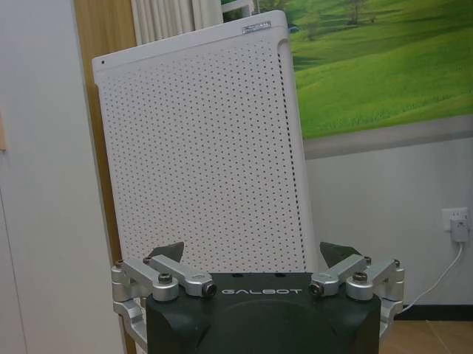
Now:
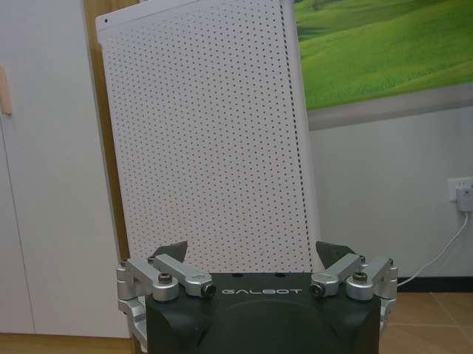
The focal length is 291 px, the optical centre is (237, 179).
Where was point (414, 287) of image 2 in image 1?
[412, 315]
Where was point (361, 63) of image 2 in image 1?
[356, 94]
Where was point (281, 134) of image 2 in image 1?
[279, 181]
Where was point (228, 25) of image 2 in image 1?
[225, 70]
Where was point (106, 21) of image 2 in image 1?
[102, 62]
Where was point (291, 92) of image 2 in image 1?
[289, 140]
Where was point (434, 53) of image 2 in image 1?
[427, 86]
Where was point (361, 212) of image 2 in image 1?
[357, 240]
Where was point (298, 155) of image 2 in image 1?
[296, 202]
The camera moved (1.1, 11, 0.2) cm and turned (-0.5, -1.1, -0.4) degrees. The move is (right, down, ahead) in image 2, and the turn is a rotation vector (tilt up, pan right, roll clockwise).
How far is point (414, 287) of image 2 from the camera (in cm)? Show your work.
In image 1: (412, 315)
Lens distortion: small
Without the rotation = (412, 315) rotated by (0.5, 1.1, 0.4) degrees = (418, 315)
Disparity in y = 315 - 287 = 28 px
Pixels from centre = 315 - 179 = 136 px
Depth = (focal length · move down - pixels from centre · move ahead) / disparity = (291 · 11 - 136 · 0.2) / 28 = (3201 - 27.2) / 28 = 3173.8 / 28 = 113.4 cm
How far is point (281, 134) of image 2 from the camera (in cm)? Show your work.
In image 1: (279, 181)
Lens distortion: small
Without the rotation = (279, 181) rotated by (0.5, 1.1, 0.4) degrees = (285, 179)
Disparity in y = 179 - 134 = 45 px
Pixels from centre = 179 - 179 = 0 px
Depth = (focal length · move down - pixels from centre · move ahead) / disparity = (291 · 11 - 0 · 0.2) / 45 = (3201 - 0) / 45 = 3201 / 45 = 71.1 cm
